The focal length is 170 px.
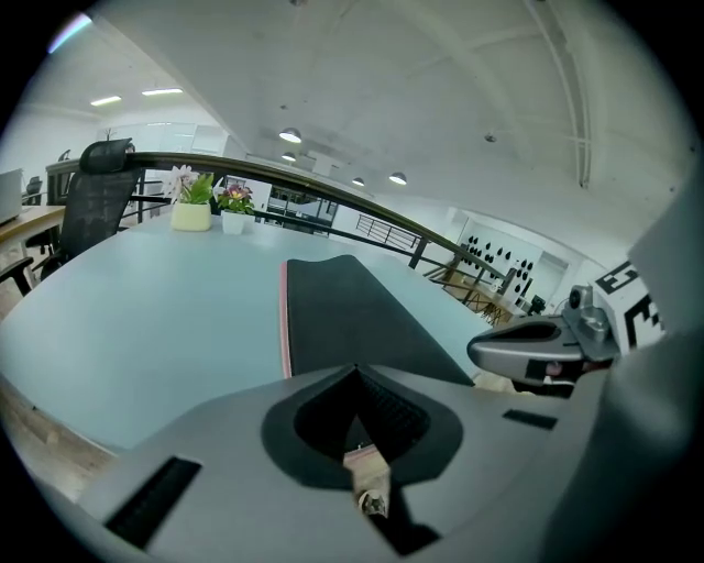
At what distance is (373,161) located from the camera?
4969 mm

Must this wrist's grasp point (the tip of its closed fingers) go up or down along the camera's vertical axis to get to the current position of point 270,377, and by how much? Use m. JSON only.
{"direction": "down", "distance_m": 0.039}

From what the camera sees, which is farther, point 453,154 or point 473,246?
point 473,246

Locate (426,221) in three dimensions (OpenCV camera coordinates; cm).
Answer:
(233.2, -195.8, 478.2)

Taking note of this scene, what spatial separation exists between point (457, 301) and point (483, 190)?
13.117ft

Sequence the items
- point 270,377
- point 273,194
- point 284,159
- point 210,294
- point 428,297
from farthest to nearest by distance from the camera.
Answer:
point 273,194 > point 284,159 > point 428,297 > point 210,294 > point 270,377

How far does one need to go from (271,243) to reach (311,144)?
6.328 metres

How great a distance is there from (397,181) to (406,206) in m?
1.552

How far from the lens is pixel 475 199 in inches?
120.03

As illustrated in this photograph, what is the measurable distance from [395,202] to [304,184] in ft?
20.043

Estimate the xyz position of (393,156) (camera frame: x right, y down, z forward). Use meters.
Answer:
(1.276, -3.952, 4.328)

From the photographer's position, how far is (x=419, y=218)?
4.993 m

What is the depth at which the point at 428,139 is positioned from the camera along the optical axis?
3.004 m

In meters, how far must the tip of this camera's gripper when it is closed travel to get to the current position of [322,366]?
0.077

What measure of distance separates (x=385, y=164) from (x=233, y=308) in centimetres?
642.9

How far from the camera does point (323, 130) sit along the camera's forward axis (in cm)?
381.0

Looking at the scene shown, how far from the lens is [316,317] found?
23.2cm

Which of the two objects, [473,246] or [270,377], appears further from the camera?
[473,246]

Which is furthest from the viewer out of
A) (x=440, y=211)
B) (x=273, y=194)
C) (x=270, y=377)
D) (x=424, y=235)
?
(x=273, y=194)

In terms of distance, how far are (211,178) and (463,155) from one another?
510.8 cm

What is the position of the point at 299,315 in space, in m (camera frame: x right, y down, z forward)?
(-0.074, 0.045, 0.227)

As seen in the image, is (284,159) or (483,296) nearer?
(483,296)

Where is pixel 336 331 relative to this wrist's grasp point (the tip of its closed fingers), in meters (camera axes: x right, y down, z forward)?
(-0.030, 0.012, 0.108)

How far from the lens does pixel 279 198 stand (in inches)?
239.83

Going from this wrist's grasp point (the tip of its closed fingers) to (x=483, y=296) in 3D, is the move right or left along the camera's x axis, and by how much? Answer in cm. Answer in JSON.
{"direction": "right", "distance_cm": 125.3}

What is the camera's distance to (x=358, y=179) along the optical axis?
607.7 centimetres

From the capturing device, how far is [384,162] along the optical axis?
4830 millimetres
